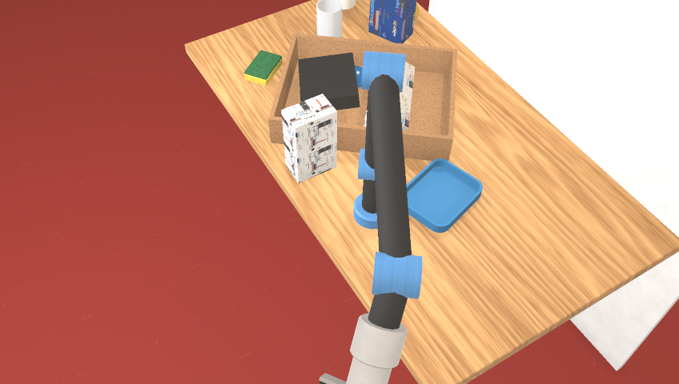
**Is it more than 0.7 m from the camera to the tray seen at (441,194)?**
Yes

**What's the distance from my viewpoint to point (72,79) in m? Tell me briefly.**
Point (72,79) lies at roughly 2.84 m from the camera.

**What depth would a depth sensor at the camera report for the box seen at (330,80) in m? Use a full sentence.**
Judging by eye, the box seen at (330,80) is 1.50 m from the camera.

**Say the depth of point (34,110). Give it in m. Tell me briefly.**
The camera is separated from point (34,110) by 2.72 m.

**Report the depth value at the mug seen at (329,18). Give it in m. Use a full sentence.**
The scene depth at the mug seen at (329,18) is 1.64 m.

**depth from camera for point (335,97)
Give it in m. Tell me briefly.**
Point (335,97) is at a depth of 1.46 m.

